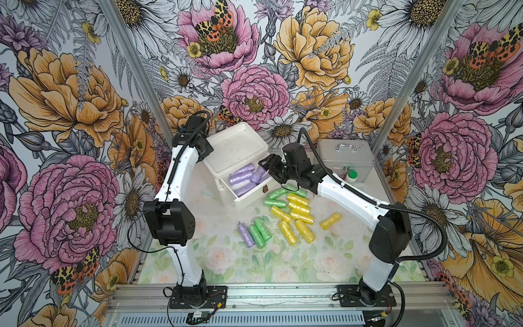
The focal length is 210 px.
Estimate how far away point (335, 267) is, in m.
0.83
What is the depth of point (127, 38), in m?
0.80
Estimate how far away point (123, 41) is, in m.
0.79
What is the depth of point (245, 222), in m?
0.94
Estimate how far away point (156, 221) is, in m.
0.50
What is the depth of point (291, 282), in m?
0.79
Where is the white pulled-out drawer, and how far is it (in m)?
(222, 182), 0.816 m
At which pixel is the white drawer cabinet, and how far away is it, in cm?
(228, 145), 93.3 cm
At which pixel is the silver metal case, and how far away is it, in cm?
(337, 154), 101.4 cm
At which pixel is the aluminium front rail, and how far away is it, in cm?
(266, 300), 75.5 cm
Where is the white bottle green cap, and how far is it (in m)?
(351, 177), 1.000 m
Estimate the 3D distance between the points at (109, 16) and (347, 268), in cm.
129.1
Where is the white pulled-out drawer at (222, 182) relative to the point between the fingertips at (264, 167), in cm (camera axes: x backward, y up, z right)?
1.1, -5.8, -16.3
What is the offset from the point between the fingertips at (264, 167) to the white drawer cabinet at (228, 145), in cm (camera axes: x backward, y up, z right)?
-10.6, 9.9, -16.1
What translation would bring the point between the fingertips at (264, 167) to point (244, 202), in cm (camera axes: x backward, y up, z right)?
5.3, -13.0, -7.3
